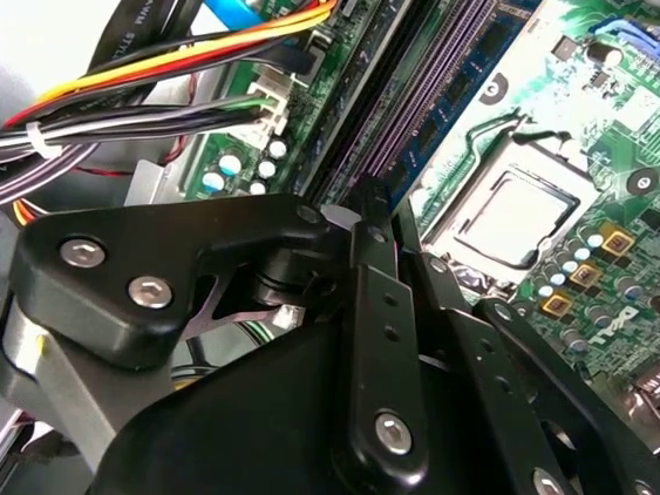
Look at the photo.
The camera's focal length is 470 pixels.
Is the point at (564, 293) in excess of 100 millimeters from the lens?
yes

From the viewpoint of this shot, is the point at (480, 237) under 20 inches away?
yes

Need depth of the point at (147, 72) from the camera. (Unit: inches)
It's 4.2 inches away.

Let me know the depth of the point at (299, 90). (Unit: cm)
Depth: 15.9 centimeters.

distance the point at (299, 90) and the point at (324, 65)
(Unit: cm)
Estimated: 1.2 centimeters.

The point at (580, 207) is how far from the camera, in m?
The point at (580, 207) sits about 0.176 meters away.

